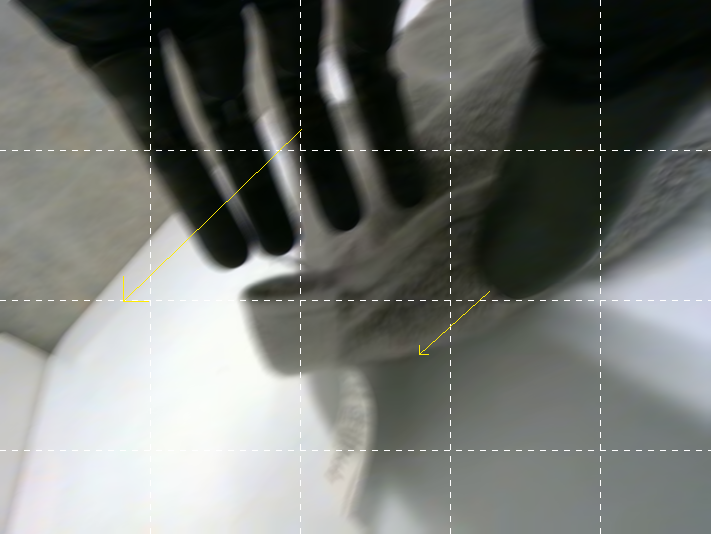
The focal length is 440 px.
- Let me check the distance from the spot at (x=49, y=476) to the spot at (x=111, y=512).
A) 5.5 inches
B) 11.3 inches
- A
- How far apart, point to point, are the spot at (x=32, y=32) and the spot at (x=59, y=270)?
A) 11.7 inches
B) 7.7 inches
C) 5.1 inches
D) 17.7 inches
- A
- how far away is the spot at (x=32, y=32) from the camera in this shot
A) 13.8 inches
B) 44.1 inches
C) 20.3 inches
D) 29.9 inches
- C
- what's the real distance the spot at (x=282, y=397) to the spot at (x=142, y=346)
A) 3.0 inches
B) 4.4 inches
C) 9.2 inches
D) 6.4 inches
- C
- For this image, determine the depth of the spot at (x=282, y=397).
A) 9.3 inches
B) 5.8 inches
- A
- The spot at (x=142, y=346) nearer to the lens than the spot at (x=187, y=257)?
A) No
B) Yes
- B
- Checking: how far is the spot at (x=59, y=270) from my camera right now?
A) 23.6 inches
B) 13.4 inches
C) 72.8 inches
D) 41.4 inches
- A
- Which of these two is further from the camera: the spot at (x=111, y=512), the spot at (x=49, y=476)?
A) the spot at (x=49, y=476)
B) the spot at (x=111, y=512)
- A
